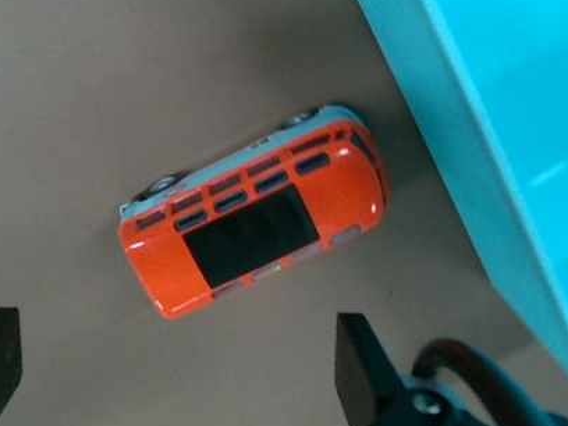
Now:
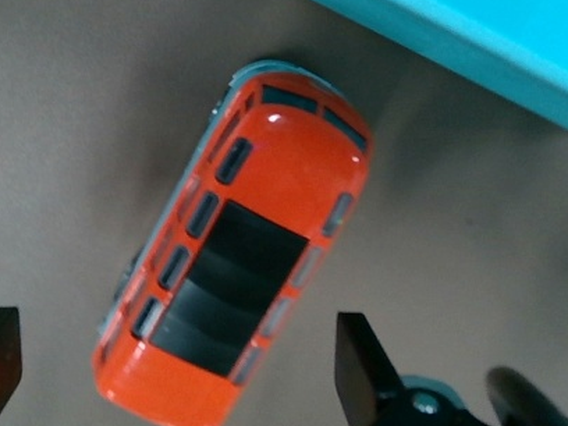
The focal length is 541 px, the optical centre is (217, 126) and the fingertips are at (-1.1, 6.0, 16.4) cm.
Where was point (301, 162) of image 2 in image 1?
[347, 189]
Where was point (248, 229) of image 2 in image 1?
[292, 208]
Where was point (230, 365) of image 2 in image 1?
[221, 281]
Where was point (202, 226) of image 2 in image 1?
[266, 188]
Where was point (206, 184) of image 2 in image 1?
[284, 165]
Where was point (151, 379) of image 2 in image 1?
[165, 256]
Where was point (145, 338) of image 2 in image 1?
[181, 232]
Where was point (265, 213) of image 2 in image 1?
[308, 206]
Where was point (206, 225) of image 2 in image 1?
[269, 189]
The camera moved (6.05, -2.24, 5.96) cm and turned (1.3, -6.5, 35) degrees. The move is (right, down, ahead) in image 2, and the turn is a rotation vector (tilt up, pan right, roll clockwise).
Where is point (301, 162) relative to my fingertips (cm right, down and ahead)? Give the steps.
Match in image 1: (347, 189)
Lens distortion: small
Corrected for the turn = (347, 189) rotated by (-1.3, 6.5, -35) degrees = (428, 95)
Shift in x = 428 - 301 = 127 px
Pixels from centre = 428 - 217 = 211 px
Depth = (focal length × move right - pixels from centre × move ahead) / shift = (541 × 6.05 - 211 × 5.96) / 127 = (3273.05 - 1257.56) / 127 = 2015.49 / 127 = 15.9 cm
Right of the camera = (x - centre x) × depth / focal length = (301 - 217) × 15.9 / 541 = 2.5 cm
Down from the camera = (y - centre y) × depth / focal length = (162 - 126) × 15.9 / 541 = 1.1 cm
From the fingertips = (right, down, depth) - fingertips = (2.5, 1.1, 15.9) - (-1.1, 6.0, 16.4) = (3.6, -4.9, -0.5) cm
Is that point where the fingertips would close? no
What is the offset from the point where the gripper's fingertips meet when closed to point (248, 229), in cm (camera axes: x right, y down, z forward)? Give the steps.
Match in image 1: (292, 208)
Lens distortion: small
Corrected for the turn = (292, 208) rotated by (-1.3, 6.5, -35) degrees = (391, 144)
Shift in x = 391 - 248 = 143 px
Pixels from centre = 391 - 217 = 174 px
Depth = (focal length × move right - pixels from centre × move ahead) / shift = (541 × 6.05 - 174 × 5.96) / 143 = (3273.05 - 1037.04) / 143 = 2236.01 / 143 = 15.6 cm
Right of the camera = (x - centre x) × depth / focal length = (248 - 217) × 15.6 / 541 = 0.9 cm
Down from the camera = (y - centre y) × depth / focal length = (229 - 126) × 15.6 / 541 = 3.0 cm
From the fingertips = (right, down, depth) - fingertips = (0.9, 3.0, 15.6) - (-1.1, 6.0, 16.4) = (2.0, -3.0, -0.8) cm
Is that point where the fingertips would close? no
